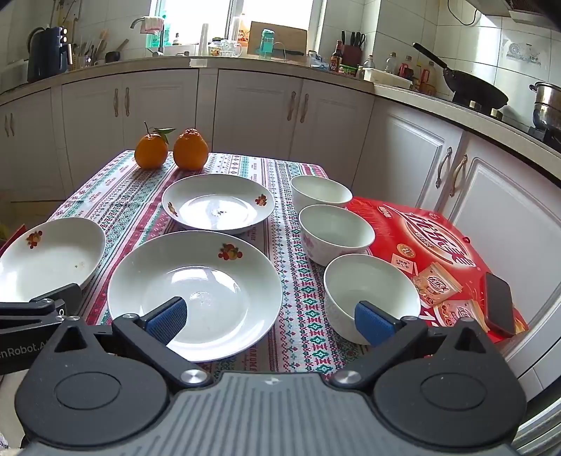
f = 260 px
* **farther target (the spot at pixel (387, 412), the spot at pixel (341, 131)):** spot at pixel (341, 131)
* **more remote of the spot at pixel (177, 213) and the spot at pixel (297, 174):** spot at pixel (297, 174)
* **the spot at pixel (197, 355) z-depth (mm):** 211
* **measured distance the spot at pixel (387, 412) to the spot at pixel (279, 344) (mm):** 221
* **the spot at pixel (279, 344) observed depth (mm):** 250
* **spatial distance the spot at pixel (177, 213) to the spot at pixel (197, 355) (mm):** 252
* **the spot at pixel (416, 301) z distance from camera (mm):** 251
